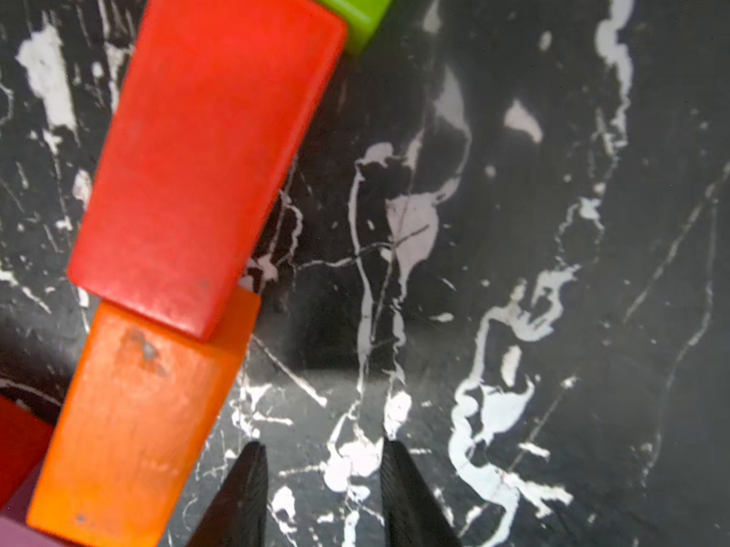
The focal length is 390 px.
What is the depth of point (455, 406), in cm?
11.8
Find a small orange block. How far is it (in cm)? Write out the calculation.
Pixel: (152, 381)
Opposite edges: (72, 384), (208, 433)
Span in the image = sqrt((208 - 72)^2 + (433 - 384)^2) = 145 px
Actual span: about 2.9 cm
Distance from the camera = focal length * actual span / span in the image = 390 * 2.9 / 145 = 7.8 cm
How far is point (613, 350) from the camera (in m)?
0.113
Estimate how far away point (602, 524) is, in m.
0.133
